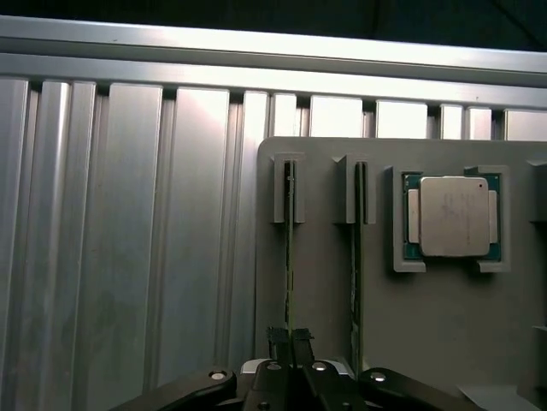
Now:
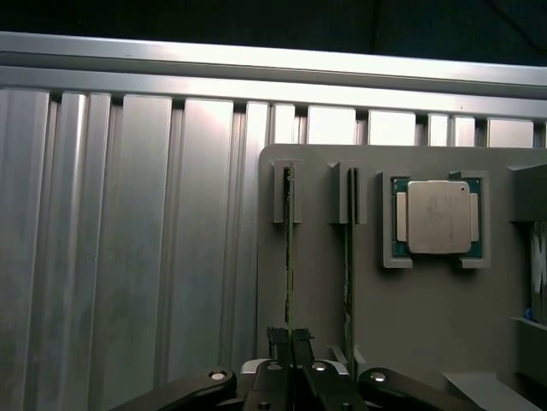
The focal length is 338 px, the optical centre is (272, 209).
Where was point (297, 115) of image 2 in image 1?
[298, 105]
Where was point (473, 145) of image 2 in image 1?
[489, 138]
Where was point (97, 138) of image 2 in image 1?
[80, 130]
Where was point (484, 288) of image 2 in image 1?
[502, 294]
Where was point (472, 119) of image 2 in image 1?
[488, 110]
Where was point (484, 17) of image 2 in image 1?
[486, 14]
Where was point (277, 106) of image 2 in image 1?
[277, 96]
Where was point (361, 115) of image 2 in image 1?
[367, 105]
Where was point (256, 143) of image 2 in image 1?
[255, 136]
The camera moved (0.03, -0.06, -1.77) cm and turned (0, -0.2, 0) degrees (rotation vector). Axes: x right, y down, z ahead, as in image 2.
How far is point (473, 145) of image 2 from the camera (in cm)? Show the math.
Same point in image 1: (489, 138)
Lens distortion: small
Corrected for the turn = (489, 138) rotated by (0, 0.2, 0) degrees = (491, 138)
Shift in x = 491 − 473 = 18 px
Pixels from centre = 491 − 272 = 219 px
Depth = (focal length × move right − pixels from centre × move ahead) ÷ shift = (338 × 0.03 − 219 × (-1.77)) ÷ 18 = (10.14 − (-387.63)) ÷ 18 = 397.77 ÷ 18 = 22.1 cm
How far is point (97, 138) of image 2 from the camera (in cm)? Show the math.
Same point in image 1: (80, 130)
Lens distortion: small
Corrected for the turn = (80, 130) rotated by (0, 0.2, 0) degrees = (82, 130)
Shift in x = 82 − 97 = -15 px
Pixels from centre = 82 − 272 = -190 px
Depth = (focal length × move right − pixels from centre × move ahead) ÷ shift = (338 × 0.03 − (-190) × (-1.77)) ÷ (-15) = (10.14 − 336.3) ÷ (-15) = -326.16 ÷ (-15) = 21.7 cm
